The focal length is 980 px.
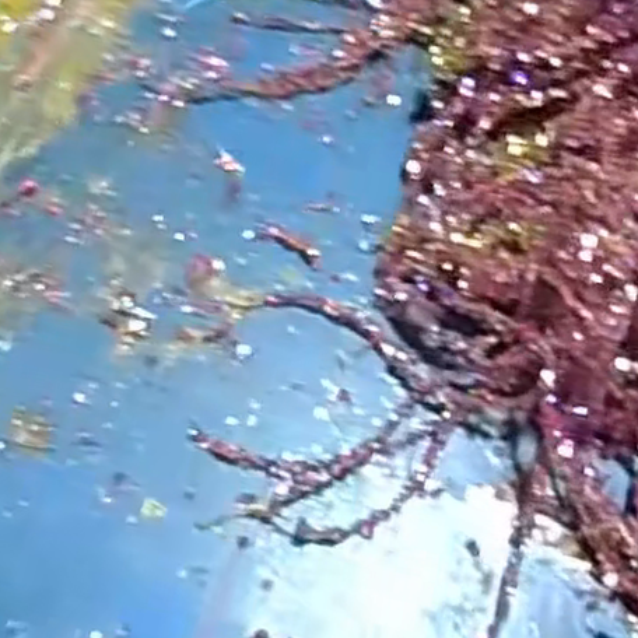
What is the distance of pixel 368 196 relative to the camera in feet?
1.609

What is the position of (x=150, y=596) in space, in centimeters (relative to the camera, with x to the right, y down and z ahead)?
(-6.8, 11.3, 39.5)

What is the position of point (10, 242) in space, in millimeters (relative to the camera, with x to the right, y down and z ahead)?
(-148, -36, 468)

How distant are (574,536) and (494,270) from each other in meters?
0.118

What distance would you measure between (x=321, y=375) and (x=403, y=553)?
0.288ft

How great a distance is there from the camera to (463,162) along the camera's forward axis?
1.505ft

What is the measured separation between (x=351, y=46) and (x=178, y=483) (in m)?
0.252

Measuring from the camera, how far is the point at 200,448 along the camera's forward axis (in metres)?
0.425

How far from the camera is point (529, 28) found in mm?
449

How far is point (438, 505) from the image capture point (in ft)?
1.376

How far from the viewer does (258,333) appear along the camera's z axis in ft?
1.484

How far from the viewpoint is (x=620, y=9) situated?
436 mm

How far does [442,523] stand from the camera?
0.416 meters

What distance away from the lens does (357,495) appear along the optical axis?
0.419m

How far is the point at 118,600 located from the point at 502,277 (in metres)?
0.209

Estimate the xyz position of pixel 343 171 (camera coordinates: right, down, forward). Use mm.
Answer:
(12, -74, 495)

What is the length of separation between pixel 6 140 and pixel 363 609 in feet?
0.948
